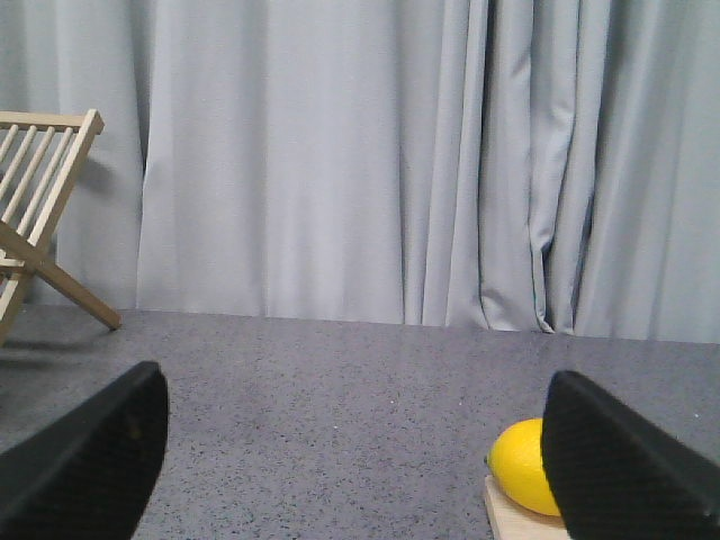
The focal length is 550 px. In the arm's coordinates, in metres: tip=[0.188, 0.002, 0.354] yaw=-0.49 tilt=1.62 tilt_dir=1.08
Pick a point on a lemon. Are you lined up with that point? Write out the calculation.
Lemon: at (520, 464)
Going straight down, the gripper lands: below the image
Gap right in the image ≈ 0.129 m
Gap up in the image ≈ 0.228 m
Image right, in the arm's axes = (cos(yaw), sin(yaw)) = (cos(-0.49), sin(-0.49)) = (0.882, -0.471)
Image up, in the arm's axes = (-sin(yaw), cos(yaw)) = (0.471, 0.882)
Move = gap right · image right + gap up · image up = 0.129 · (0.882, -0.471) + 0.228 · (0.471, 0.882) = (0.221, 0.140) m
New position = tip + move = (0.188, 0.002) + (0.221, 0.140) = (0.409, 0.142) m
Length of the move = √(0.221² + 0.140²) = 0.262 m
Lined up (within 0.02 m)? 0.262 ≥ 0.02, so no
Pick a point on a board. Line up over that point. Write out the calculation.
Board: at (520, 521)
Going straight down, the gripper lands: below the image
Gap right in the image ≈ 0.132 m
Gap up in the image ≈ 0.221 m
Image right, in the arm's axes = (cos(yaw), sin(yaw)) = (cos(-0.49), sin(-0.49)) = (0.882, -0.471)
Image up, in the arm's axes = (-sin(yaw), cos(yaw)) = (0.471, 0.882)
Move = gap right · image right + gap up · image up = 0.132 · (0.882, -0.471) + 0.221 · (0.471, 0.882) = (0.221, 0.133) m
New position = tip + move = (0.188, 0.002) + (0.221, 0.133) = (0.409, 0.135) m
Length of the move = √(0.221² + 0.133²) = 0.258 m
Already lined up (within 0.02 m)? 0.258 ≥ 0.02, so no
